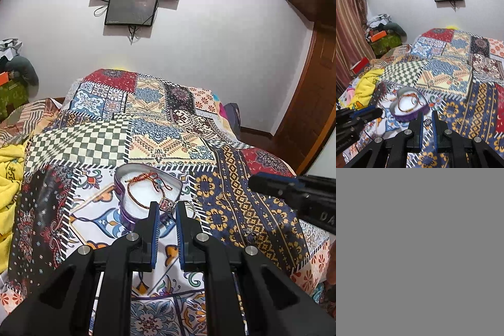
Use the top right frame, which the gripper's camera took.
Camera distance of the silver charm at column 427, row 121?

22.3 centimeters

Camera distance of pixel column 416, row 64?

38.3 centimeters

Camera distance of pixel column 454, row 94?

24.2 centimeters

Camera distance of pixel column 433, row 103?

26.5 centimeters

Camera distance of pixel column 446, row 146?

6.1 centimeters

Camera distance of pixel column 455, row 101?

23.5 centimeters

